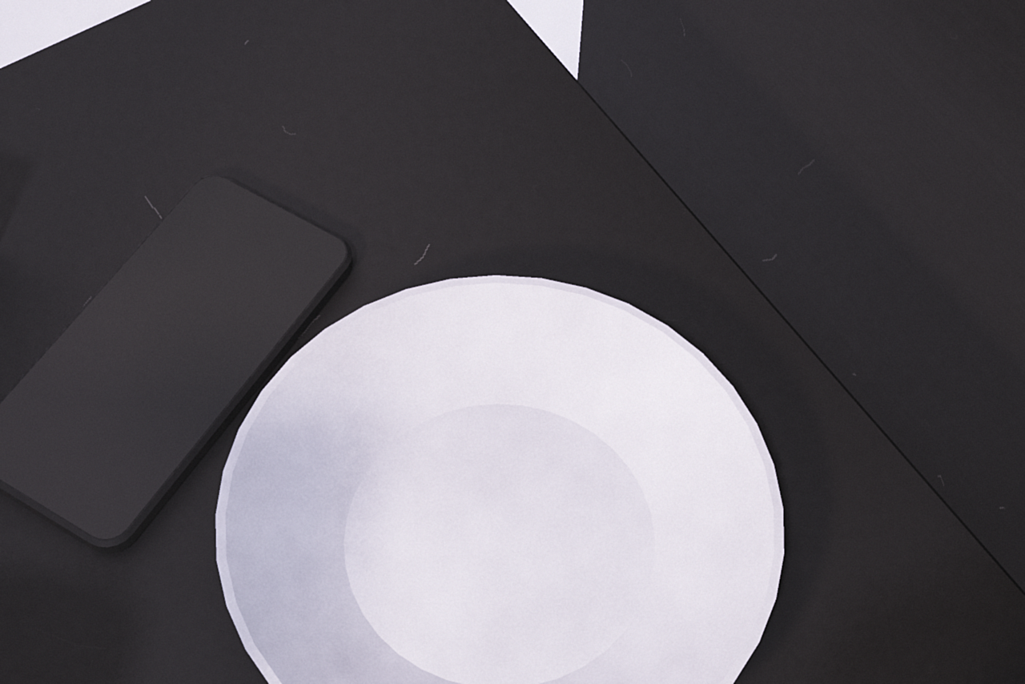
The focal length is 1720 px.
Operator: How far is the plate at pixel (499, 499) from me, looking through this camera in centimeters?
Robot: 56.4
Operator: How far off is the surface at (289, 667) from whoever took this picture in centimeters?
Robot: 51.5
Operator: How far is the surface at (197, 227) from me, looking through this camera in centimeters?
Robot: 61.3
Operator: Distance of the surface at (399, 311) from camera < 86cm?
Robot: yes
Operator: Work out how far the surface at (705, 590) is from the camera's viewpoint. Give it in centimeters.
Robot: 53.9
Operator: Depth reading at the surface at (904, 356) in centimeters?
Robot: 76.8
Operator: distance from camera to the surface at (776, 414) in centimeters?
Robot: 58.7
Operator: Given 100cm, is the surface at (454, 117) nearer the camera than that?
Robot: yes
